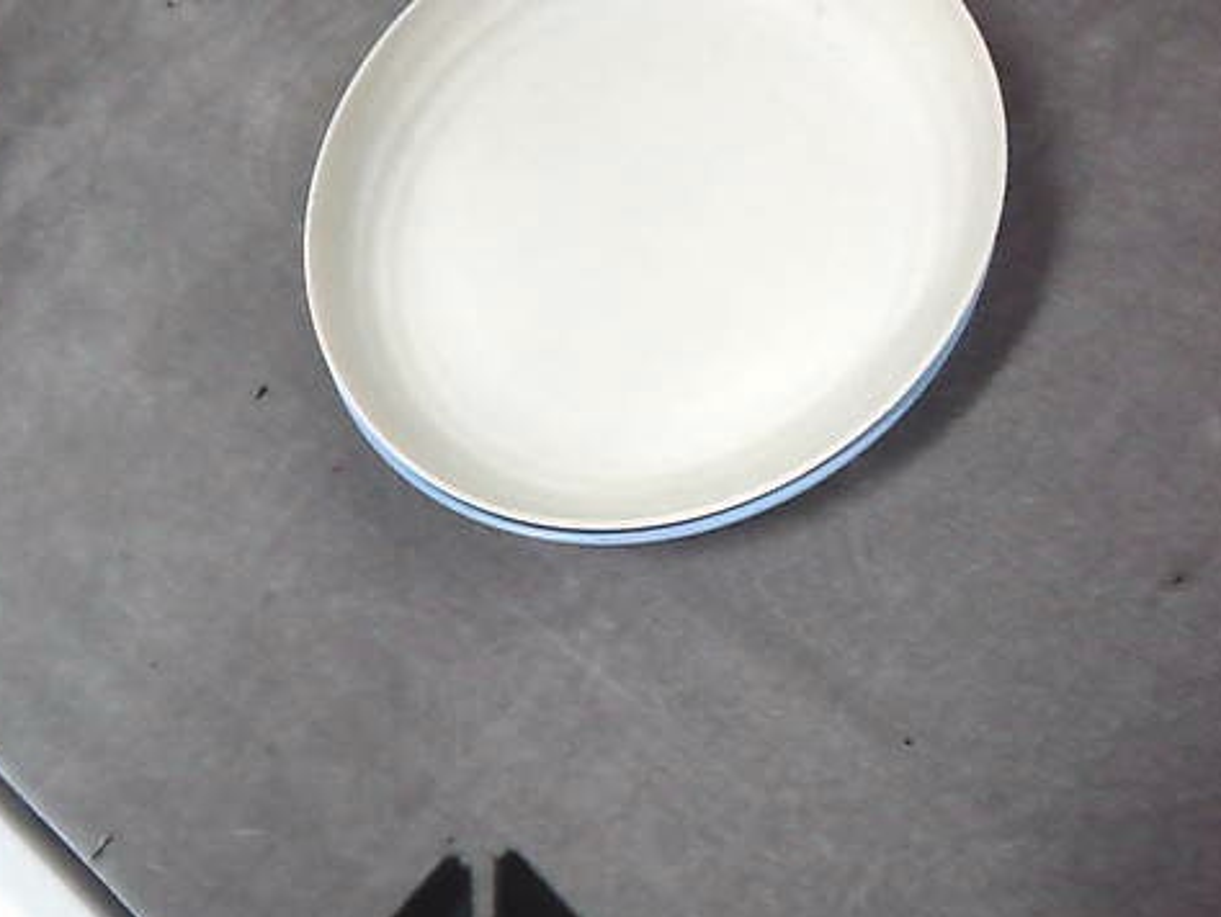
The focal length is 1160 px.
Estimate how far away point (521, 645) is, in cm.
34.3
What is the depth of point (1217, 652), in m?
0.287
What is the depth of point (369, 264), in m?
0.378
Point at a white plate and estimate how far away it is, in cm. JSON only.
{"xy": [642, 251], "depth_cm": 35.8}
